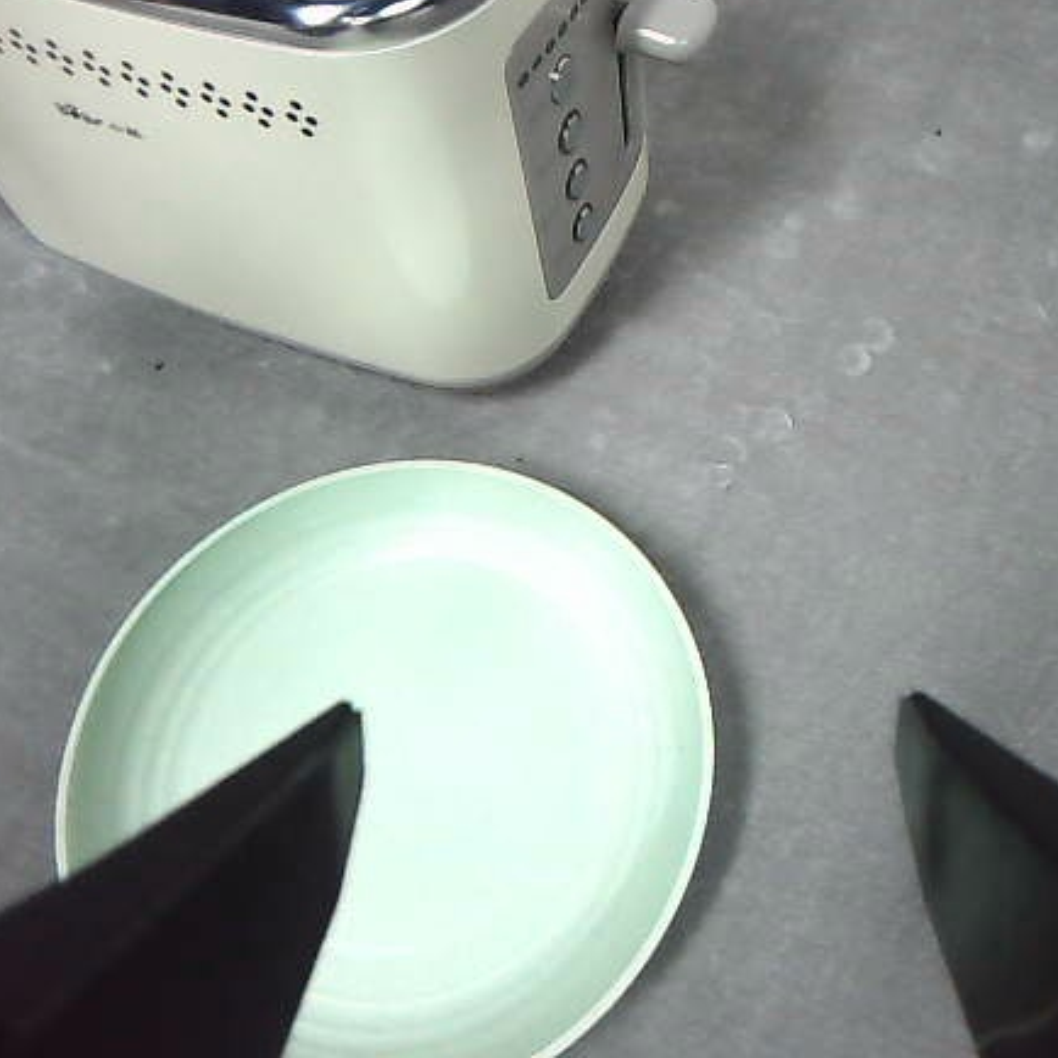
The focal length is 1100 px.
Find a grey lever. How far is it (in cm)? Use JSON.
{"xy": [671, 15], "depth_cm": 34.7}
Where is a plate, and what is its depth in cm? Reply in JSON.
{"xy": [391, 717], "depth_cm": 36.6}
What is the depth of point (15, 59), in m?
0.331
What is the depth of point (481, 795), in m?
0.353
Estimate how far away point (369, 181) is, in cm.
31.7
